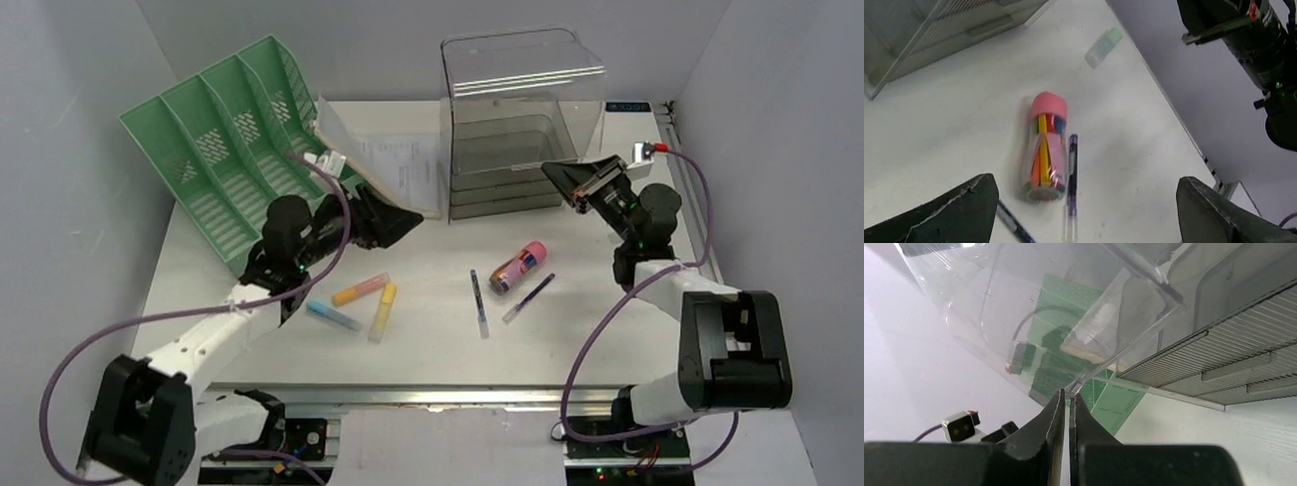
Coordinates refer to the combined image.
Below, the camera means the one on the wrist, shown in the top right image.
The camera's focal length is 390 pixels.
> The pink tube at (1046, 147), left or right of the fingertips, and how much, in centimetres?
5.1 centimetres to the left
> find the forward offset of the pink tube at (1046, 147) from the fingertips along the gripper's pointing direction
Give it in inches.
About 6.8 inches
